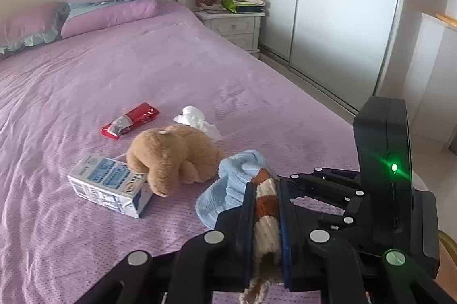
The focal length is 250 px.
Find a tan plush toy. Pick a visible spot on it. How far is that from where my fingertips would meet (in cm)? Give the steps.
Where the fingertips would meet: pixel (265, 193), depth ≈ 13.1 cm
Tan plush toy: pixel (176, 154), depth ≈ 24.6 cm
Ahead = object depth − fingertip depth = 24.6 − 13.1 = 11.5 cm
Right of the fingertips ≈ -9.3 cm
Down from the fingertips ≈ -0.8 cm
Distance = √(ahead² + right² + down²) = √(11.5² + (-9.3)² + (-0.8)²) = 14.8 cm
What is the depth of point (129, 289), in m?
0.051
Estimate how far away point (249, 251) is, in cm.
7.7
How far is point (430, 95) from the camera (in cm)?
107.5
